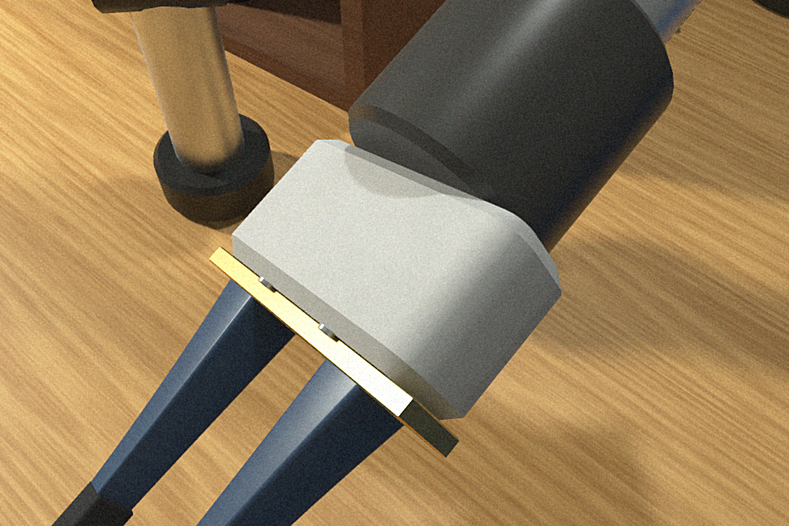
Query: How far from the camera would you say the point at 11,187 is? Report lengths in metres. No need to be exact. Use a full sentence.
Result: In camera coordinates, the point at 11,187 has a depth of 0.56 m.
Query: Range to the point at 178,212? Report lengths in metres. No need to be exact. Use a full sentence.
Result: Measured from the camera, the point at 178,212 is 0.54 m away.
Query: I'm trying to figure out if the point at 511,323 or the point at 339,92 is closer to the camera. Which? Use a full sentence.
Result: For the point at 511,323 versus the point at 339,92, closer to the camera is the point at 511,323.
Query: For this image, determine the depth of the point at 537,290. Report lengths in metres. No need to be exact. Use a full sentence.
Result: Looking through the camera, the point at 537,290 is about 0.19 m away.
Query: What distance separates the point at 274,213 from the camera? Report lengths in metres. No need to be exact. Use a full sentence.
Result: The point at 274,213 appears at a camera distance of 0.24 m.
